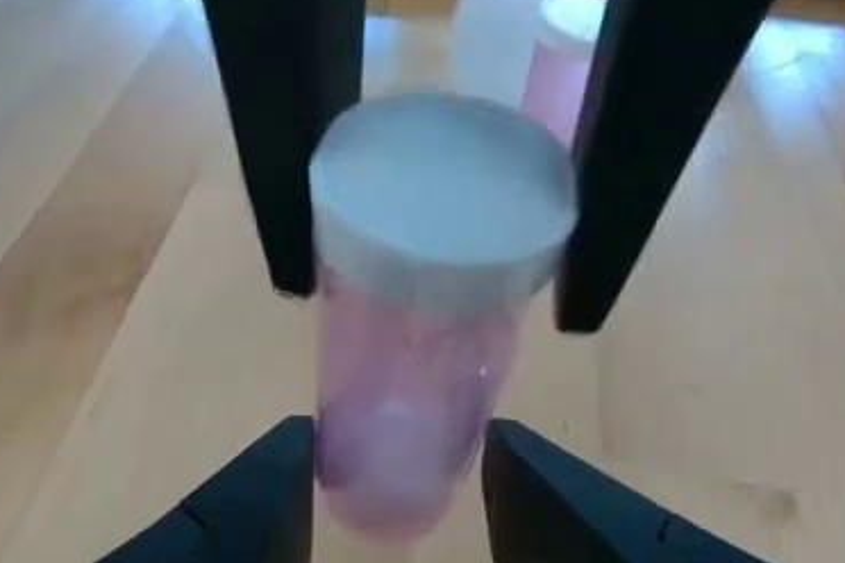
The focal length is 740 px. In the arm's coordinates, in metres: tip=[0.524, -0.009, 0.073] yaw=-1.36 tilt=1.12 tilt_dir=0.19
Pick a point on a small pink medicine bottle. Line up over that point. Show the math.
Small pink medicine bottle: pixel (444, 194)
Going straight down, the gripper lands at: (403, 454)
Error right in the image ~ -0.001 m
Error up in the image ~ -0.004 m
Image right, in the arm's axes = (cos(yaw), sin(yaw)) = (cos(-1.36), sin(-1.36)) = (0.209, -0.978)
Image up, in the arm's axes = (-sin(yaw), cos(yaw)) = (0.978, 0.209)
Move = error right * image right + error up * image up = -0.001 * (0.209, -0.978) + (-0.004) * (0.978, 0.209) = (-0.004, 0.000) m
New position = tip + move = (0.524, -0.009) + (-0.004, 0.000) = (0.520, -0.009) m
Distance to move = sqrt((-0.004)**2 + 0.000**2) = 0.004 m
Already lined up (within 0.02 m)? 0.004 < 0.02, so yes
